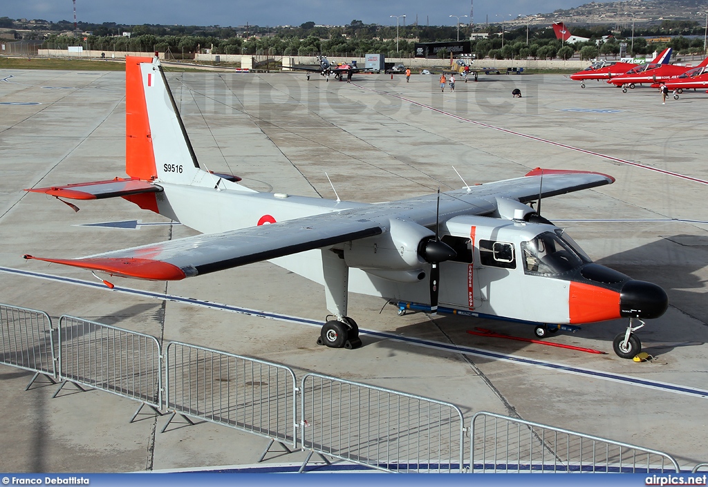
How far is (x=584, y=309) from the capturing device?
1339 centimetres

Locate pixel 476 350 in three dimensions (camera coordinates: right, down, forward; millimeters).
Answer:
(2455, 2143, 14398)

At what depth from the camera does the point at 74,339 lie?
47.2ft

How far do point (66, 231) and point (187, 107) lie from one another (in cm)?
3862

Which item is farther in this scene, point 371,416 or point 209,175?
point 209,175

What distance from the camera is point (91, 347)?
46.0 ft

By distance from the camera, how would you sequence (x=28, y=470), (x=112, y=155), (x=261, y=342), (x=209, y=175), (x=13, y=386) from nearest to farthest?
(x=28, y=470), (x=13, y=386), (x=261, y=342), (x=209, y=175), (x=112, y=155)

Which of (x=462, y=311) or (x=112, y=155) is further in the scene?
(x=112, y=155)

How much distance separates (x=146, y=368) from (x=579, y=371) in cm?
793

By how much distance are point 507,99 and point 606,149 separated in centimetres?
3212

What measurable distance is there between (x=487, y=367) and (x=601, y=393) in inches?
83.2

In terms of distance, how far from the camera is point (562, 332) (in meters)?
15.3

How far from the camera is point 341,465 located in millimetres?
10016

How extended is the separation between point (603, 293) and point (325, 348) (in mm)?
5435

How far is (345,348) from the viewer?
14.5 metres

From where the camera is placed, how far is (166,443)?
1059cm

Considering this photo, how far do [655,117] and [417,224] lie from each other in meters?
47.9

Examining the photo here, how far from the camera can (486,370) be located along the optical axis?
44.0ft

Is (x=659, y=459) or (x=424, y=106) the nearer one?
(x=659, y=459)

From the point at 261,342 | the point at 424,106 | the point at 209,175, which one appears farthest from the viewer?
the point at 424,106

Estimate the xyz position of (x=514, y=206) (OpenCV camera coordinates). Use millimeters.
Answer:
(3601, -821, 16125)

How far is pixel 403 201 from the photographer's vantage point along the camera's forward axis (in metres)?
16.6

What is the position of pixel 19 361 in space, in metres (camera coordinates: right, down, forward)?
(-6.15, 2.17, 13.23)
